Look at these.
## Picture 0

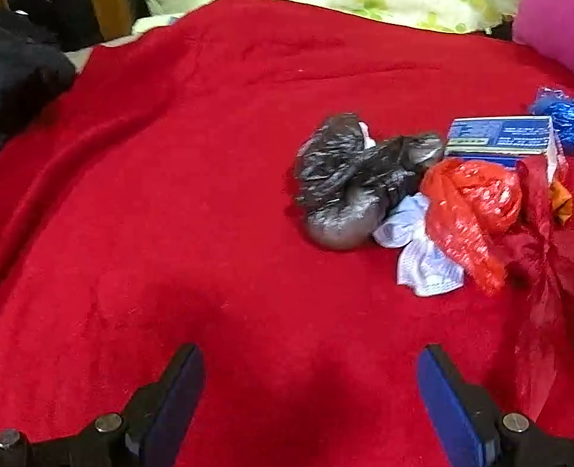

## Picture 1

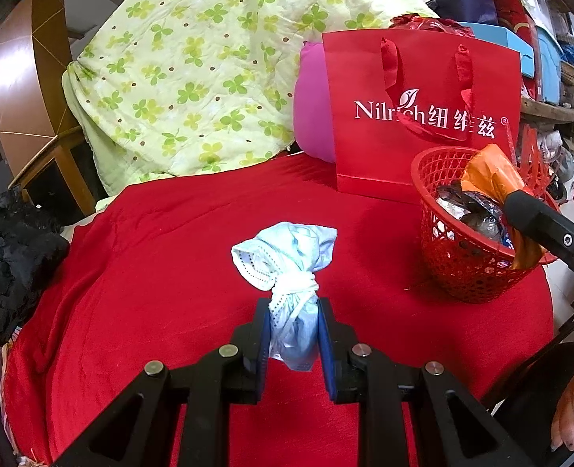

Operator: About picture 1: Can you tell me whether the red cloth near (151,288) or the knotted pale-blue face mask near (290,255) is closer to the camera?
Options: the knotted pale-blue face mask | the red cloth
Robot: the knotted pale-blue face mask
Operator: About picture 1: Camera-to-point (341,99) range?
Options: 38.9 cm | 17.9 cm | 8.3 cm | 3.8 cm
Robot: 38.9 cm
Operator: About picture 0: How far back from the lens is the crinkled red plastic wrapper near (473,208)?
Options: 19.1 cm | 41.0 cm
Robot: 19.1 cm
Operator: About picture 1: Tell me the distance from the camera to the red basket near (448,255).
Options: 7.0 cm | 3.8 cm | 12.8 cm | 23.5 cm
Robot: 23.5 cm
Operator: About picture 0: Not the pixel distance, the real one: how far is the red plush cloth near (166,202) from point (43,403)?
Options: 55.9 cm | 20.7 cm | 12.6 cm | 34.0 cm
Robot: 20.7 cm
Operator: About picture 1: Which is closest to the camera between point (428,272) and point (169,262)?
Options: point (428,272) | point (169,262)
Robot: point (428,272)
